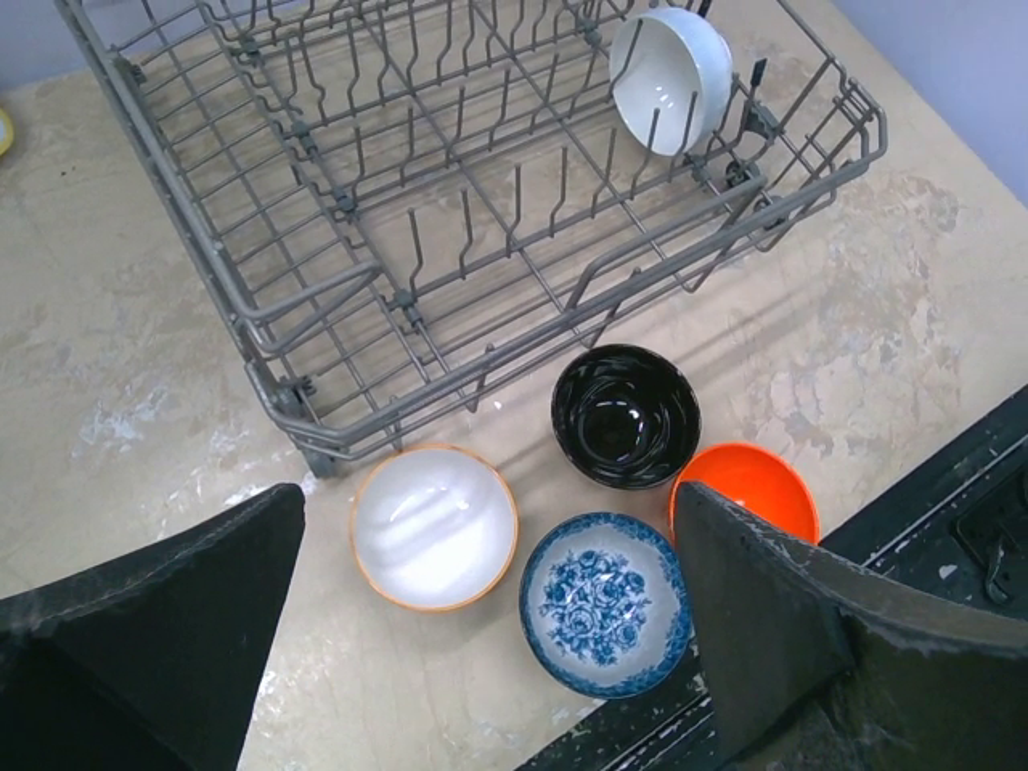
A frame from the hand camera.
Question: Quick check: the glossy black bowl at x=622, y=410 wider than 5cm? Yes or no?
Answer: yes

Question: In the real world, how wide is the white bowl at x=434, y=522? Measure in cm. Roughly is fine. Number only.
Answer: 11

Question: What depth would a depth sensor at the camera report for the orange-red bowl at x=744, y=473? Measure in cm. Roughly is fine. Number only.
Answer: 48

